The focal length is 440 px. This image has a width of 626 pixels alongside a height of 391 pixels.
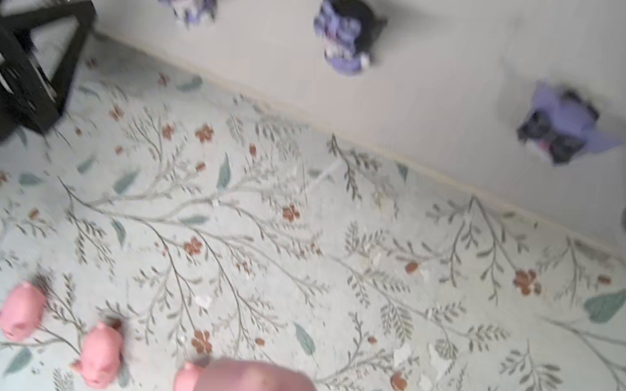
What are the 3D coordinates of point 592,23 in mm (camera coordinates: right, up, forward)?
(177, 105, 313)

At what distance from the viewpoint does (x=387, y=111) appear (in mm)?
310

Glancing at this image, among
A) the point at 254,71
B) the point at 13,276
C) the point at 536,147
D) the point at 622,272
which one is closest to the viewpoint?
the point at 536,147

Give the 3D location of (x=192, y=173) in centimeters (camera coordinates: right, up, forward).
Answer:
(-11.0, 1.8, 37.9)

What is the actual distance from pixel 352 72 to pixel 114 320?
0.27 meters

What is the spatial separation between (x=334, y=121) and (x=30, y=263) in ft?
0.99

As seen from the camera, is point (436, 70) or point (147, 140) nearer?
point (436, 70)

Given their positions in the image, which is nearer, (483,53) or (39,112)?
(39,112)

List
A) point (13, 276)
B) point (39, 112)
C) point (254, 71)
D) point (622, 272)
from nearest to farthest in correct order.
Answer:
point (39, 112) → point (254, 71) → point (622, 272) → point (13, 276)

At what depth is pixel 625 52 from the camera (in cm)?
30.8

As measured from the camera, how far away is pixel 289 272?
35.7cm

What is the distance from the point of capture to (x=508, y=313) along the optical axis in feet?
1.12

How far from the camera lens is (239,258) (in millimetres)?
362

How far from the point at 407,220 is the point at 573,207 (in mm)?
109

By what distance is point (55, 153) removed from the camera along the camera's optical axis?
0.39 meters

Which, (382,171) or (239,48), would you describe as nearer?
(239,48)

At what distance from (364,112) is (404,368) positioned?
0.18 metres

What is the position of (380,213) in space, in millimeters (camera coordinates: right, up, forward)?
(51, -13, 363)

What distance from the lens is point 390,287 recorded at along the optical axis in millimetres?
351

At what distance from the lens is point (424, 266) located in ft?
1.16

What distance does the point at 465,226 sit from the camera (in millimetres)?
357

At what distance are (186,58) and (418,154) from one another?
186 mm

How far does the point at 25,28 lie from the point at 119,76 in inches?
7.25
